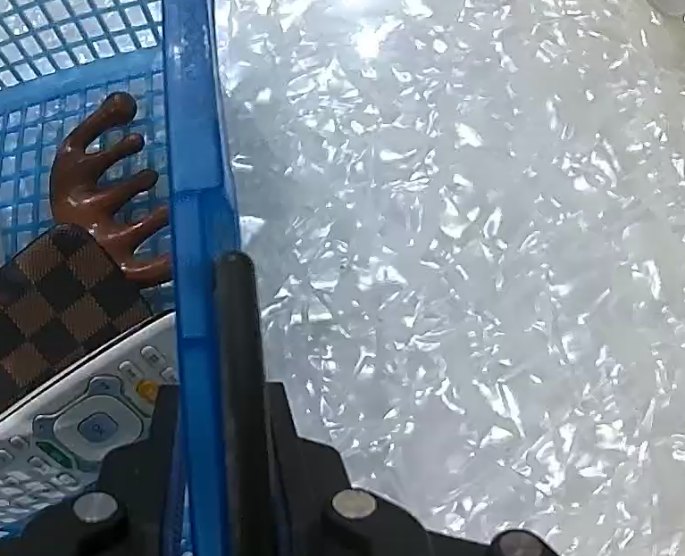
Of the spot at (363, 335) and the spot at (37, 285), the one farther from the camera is the spot at (363, 335).
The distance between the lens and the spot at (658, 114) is 24.7 cm.
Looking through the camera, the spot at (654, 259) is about 22.8 cm away.
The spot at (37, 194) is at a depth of 23.3 cm.
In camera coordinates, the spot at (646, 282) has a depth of 22.5 cm.
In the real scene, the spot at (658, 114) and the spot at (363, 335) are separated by 19.6 cm, point to point.
